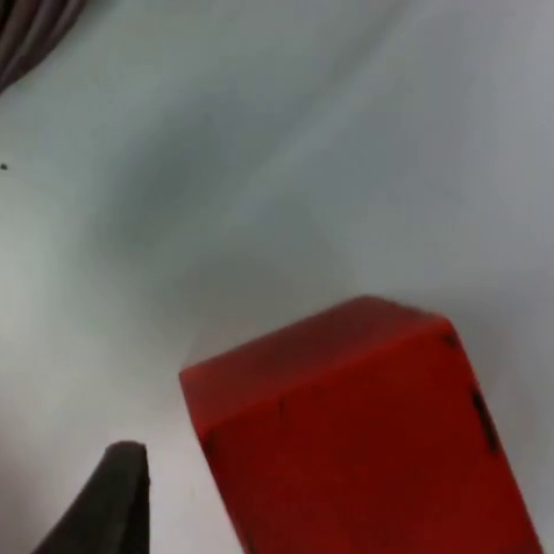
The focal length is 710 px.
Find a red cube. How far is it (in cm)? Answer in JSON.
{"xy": [356, 442], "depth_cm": 12.9}
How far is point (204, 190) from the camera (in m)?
0.172
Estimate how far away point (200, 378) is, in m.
0.159
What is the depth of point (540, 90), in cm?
17.6
